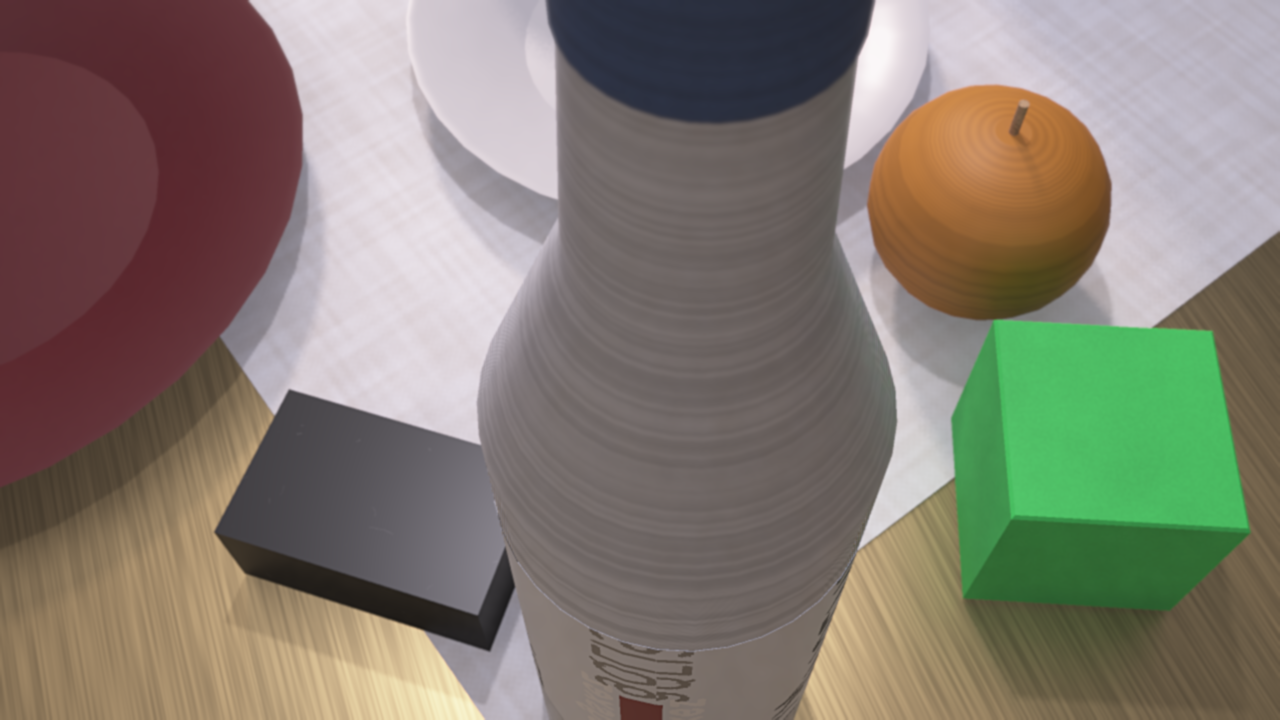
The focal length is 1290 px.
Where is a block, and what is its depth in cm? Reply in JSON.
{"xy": [1094, 466], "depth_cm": 27.6}
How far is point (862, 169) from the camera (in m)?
0.380
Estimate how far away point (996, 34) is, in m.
0.407
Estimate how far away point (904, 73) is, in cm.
37.6
